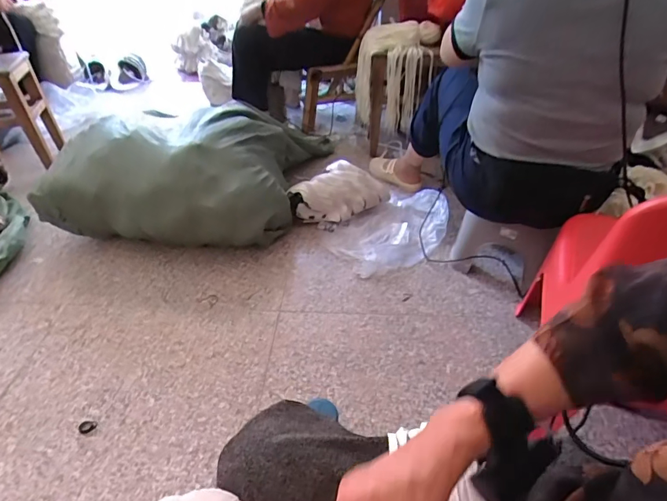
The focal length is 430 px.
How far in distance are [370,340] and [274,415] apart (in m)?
0.640

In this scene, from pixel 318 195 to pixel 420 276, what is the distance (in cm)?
42.3

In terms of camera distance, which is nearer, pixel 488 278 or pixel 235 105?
pixel 488 278

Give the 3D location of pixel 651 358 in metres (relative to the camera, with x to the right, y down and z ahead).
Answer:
(0.235, 0.080, 0.317)

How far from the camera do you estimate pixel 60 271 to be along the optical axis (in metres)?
1.294

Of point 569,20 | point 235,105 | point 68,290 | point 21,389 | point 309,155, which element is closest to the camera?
point 569,20

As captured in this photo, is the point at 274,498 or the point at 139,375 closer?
the point at 274,498

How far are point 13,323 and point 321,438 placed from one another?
3.557 ft

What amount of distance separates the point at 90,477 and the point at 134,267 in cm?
62.7

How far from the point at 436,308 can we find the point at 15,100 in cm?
165.1

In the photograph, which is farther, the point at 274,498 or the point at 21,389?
the point at 21,389

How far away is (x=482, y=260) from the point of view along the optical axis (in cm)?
124.5

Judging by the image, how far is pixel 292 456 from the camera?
1.334 ft

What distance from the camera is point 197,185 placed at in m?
1.142

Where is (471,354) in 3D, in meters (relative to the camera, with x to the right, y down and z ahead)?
(0.334, 0.250, 1.037)

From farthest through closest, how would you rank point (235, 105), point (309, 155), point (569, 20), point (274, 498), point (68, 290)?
point (309, 155)
point (235, 105)
point (68, 290)
point (569, 20)
point (274, 498)

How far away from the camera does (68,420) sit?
91.4 cm

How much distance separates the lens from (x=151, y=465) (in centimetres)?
84.2

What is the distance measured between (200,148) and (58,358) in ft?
2.051

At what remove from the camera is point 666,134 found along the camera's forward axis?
4.687ft

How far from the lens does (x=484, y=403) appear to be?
0.324m

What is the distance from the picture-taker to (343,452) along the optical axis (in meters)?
0.412

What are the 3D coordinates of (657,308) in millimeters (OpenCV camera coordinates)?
(233, 42, 309)
